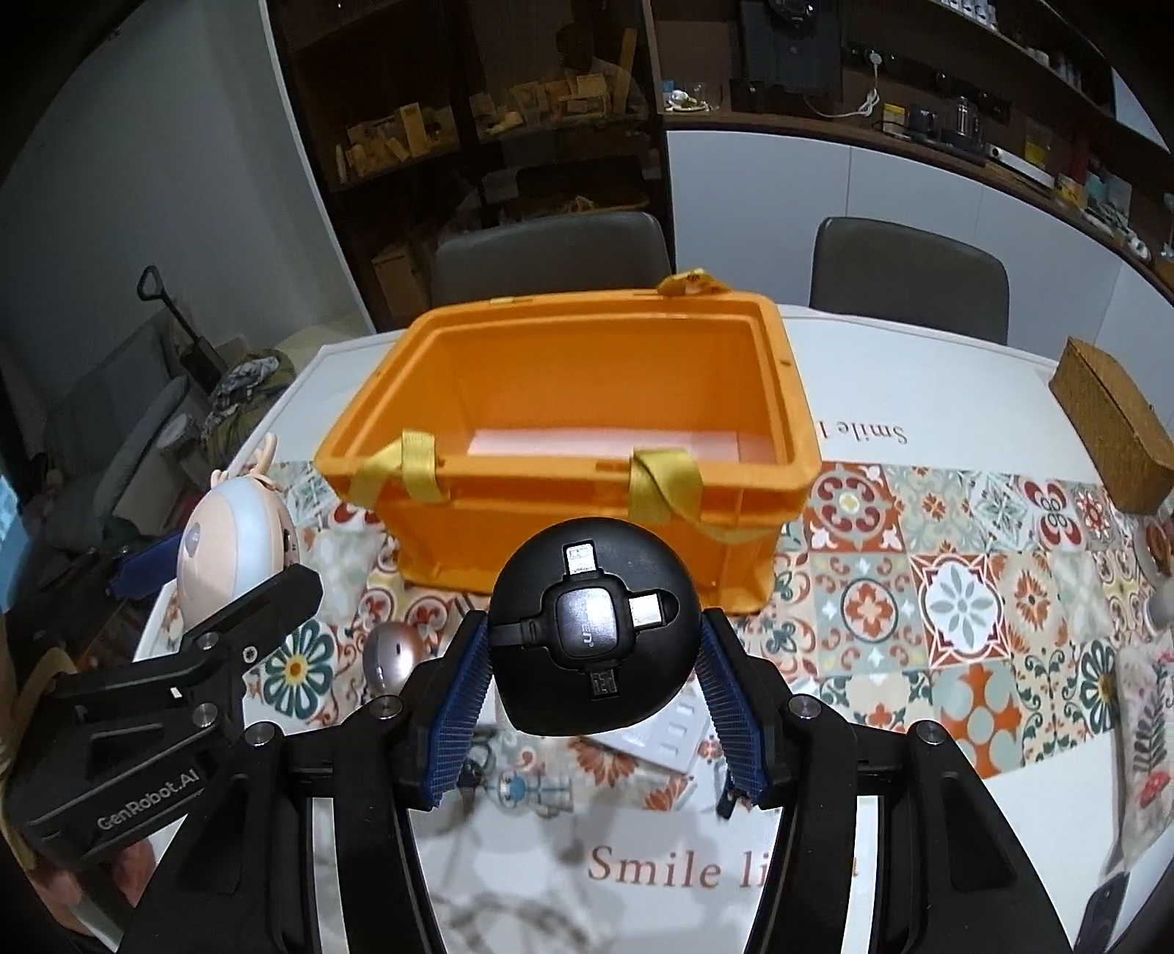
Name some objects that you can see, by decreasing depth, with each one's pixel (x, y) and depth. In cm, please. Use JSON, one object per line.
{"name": "gray chair", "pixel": [604, 250], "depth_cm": 60.3}
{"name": "gray chair", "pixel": [863, 267], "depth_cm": 50.2}
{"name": "orange plastic crate", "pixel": [535, 409], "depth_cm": 41.4}
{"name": "white power strip", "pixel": [671, 739], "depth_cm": 24.6}
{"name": "pink computer mouse", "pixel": [241, 533], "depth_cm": 11.1}

